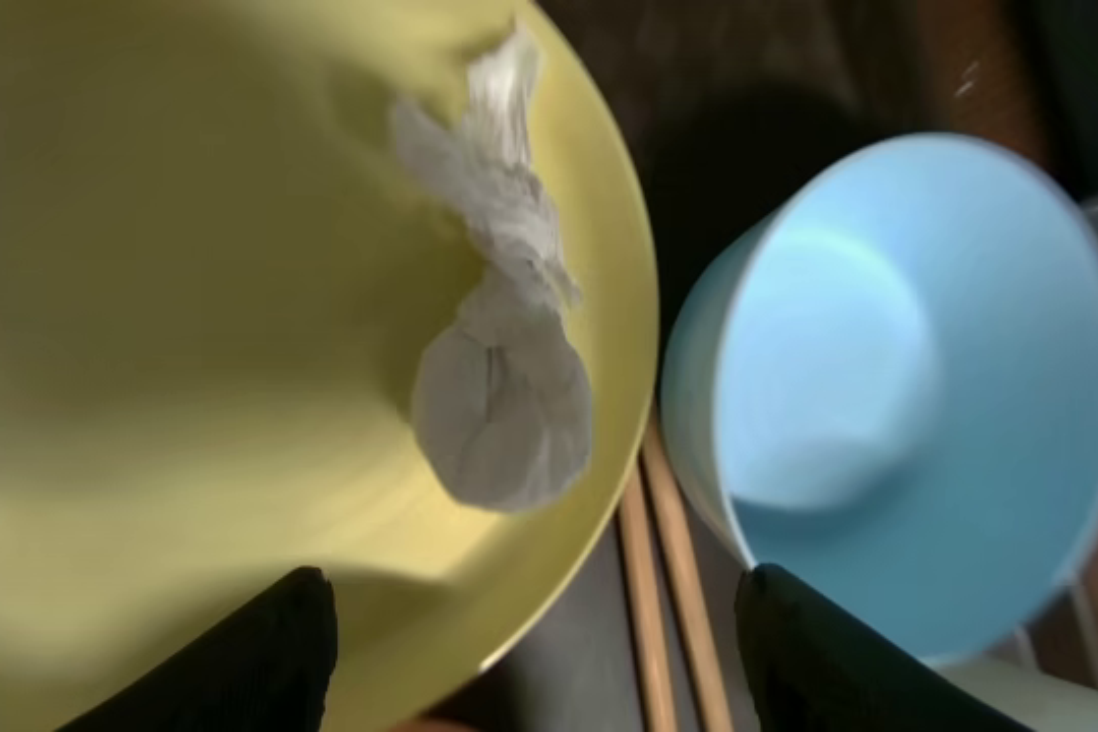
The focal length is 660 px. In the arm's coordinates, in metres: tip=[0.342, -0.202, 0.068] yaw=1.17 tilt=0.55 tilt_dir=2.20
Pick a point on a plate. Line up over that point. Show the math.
Plate: pixel (175, 271)
Going straight down, the gripper lands at: (443, 505)
Offset right in the image ~ -0.060 m
Offset up in the image ~ 0.055 m
Image right, in the arm's axes = (cos(yaw), sin(yaw)) = (cos(1.17), sin(1.17)) = (0.390, 0.921)
Image up, in the arm's axes = (-sin(yaw), cos(yaw)) = (-0.921, 0.390)
Move = offset right * image right + offset up * image up = -0.060 * (0.390, 0.921) + 0.055 * (-0.921, 0.390) = (-0.074, -0.034) m
New position = tip + move = (0.342, -0.202) + (-0.074, -0.034) = (0.268, -0.236) m
Distance to move = sqrt((-0.074)**2 + (-0.034)**2) = 0.081 m
Already lined up (within 0.02 m)? 0.081 >= 0.02, so no
